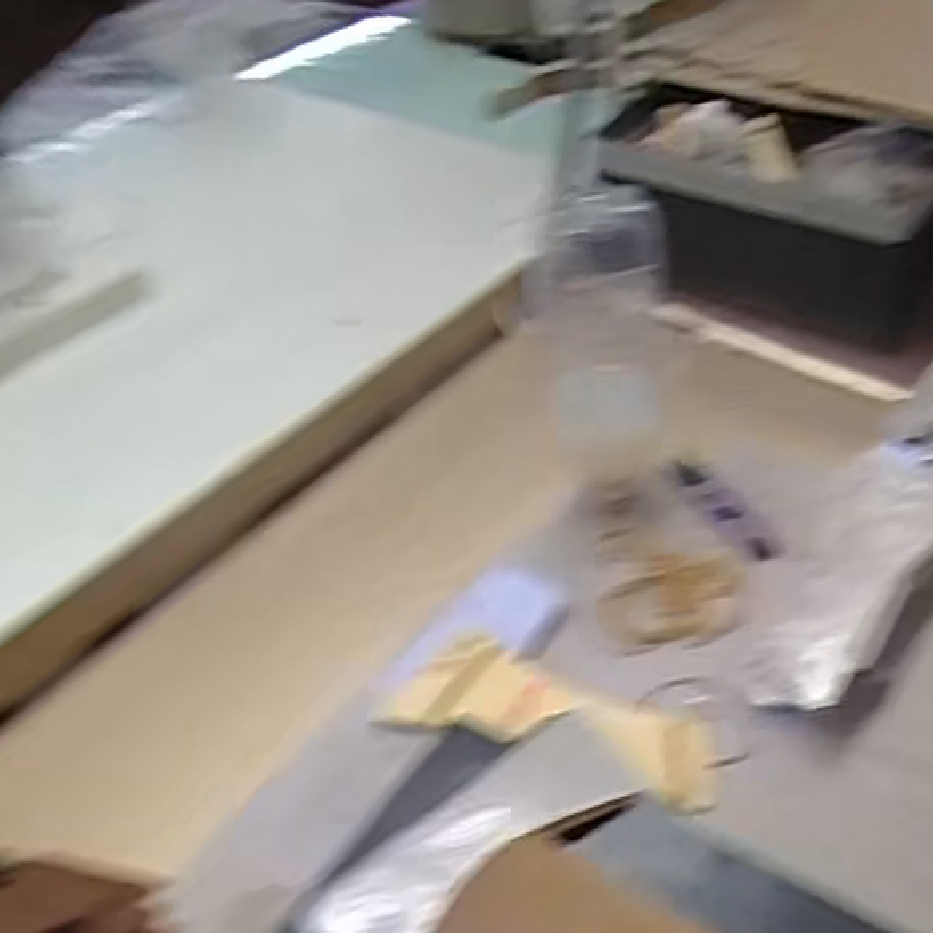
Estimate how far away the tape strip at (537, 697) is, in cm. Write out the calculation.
Edge pixels: (395, 688), (714, 777)
Physical size ~ 16.3 cm
Size in pixels = sqrt((714 - 395)**2 + (777 - 688)**2) = 331 px
Focal length ~ 1100 px
Depth = focal length * physical size / size in pixels = 1100 * 16.3 / 331 = 54.2 cm
